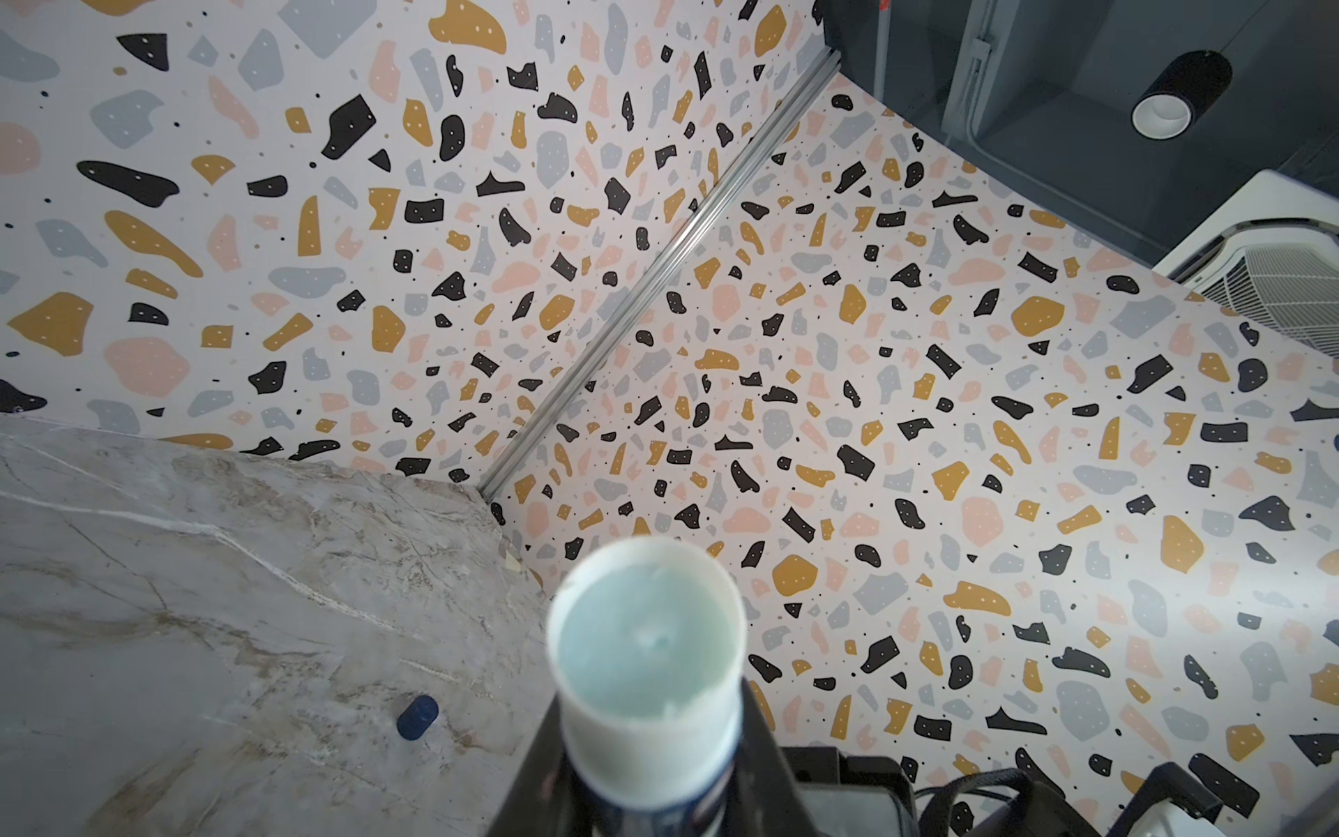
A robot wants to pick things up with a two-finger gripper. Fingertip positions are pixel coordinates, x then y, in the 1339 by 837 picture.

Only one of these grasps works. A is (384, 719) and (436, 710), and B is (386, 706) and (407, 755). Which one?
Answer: A

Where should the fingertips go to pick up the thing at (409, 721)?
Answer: [[403, 700], [425, 746]]

